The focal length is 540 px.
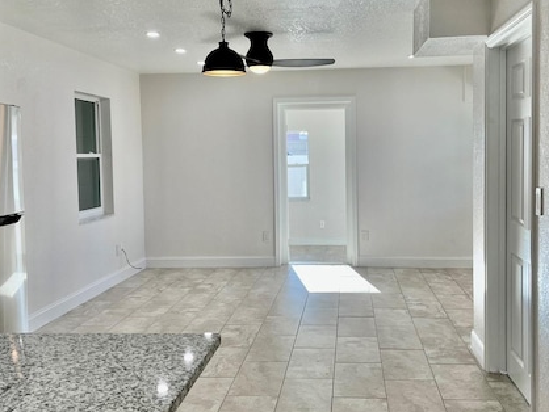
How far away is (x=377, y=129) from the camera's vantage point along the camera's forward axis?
6.26 m

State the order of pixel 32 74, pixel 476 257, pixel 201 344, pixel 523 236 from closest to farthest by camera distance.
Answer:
pixel 201 344, pixel 523 236, pixel 476 257, pixel 32 74

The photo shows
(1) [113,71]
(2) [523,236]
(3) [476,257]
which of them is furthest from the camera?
(1) [113,71]

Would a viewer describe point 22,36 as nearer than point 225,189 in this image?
Yes

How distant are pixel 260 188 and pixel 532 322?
432 centimetres

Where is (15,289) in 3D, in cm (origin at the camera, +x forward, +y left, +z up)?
(282, 134, -43)

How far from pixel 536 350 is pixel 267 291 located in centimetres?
328

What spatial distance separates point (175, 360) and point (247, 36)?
3.38 m

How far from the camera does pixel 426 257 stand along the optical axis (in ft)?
20.8

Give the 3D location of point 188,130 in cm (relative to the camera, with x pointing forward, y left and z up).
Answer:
(652, 104, 92)

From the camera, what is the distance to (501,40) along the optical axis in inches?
112

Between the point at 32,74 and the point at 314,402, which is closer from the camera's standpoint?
the point at 314,402

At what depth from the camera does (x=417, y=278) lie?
5803 mm

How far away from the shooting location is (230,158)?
6499 mm

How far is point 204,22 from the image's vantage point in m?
3.96

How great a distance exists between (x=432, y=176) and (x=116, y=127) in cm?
364

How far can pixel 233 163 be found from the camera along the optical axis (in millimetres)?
6504

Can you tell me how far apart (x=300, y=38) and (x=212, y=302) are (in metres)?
2.54

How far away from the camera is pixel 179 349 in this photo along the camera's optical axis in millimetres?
1402

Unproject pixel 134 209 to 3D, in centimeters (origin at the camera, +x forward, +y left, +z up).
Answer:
(637, 164, -3)

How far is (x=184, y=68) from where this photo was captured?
6.11 metres

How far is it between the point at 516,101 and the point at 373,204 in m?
3.47
